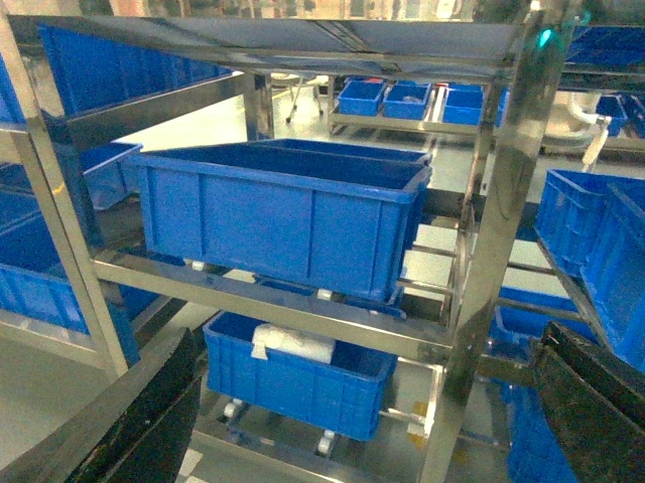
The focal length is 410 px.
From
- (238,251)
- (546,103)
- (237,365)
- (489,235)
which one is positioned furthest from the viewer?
(237,365)

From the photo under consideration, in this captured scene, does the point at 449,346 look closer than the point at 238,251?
Yes

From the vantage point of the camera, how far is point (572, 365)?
88 mm

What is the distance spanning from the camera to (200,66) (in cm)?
105.3

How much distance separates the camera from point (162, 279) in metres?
0.653

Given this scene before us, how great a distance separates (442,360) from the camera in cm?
54.8

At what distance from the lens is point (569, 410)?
87mm

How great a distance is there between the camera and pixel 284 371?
0.867 metres

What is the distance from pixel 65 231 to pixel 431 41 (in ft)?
2.242

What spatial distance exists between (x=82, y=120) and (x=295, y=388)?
2.144 feet

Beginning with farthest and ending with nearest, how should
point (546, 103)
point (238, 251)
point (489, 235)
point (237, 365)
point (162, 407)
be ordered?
point (237, 365), point (238, 251), point (489, 235), point (546, 103), point (162, 407)

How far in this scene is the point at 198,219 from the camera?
2.157ft

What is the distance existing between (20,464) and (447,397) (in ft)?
1.917

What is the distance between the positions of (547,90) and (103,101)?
780 millimetres

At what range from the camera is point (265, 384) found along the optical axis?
35.38 inches

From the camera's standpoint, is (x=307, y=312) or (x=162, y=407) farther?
(x=307, y=312)

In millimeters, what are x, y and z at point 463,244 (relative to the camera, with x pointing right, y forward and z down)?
(338, 1047, -18)

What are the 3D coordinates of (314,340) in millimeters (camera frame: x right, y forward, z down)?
(-35, 871, 192)

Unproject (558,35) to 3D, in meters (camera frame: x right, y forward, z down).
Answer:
(0.189, 0.336, -0.179)

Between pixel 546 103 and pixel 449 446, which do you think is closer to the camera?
pixel 546 103

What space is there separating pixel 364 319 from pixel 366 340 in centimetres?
3.0

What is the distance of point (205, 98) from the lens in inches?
40.39

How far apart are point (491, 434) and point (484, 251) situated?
93.1 centimetres
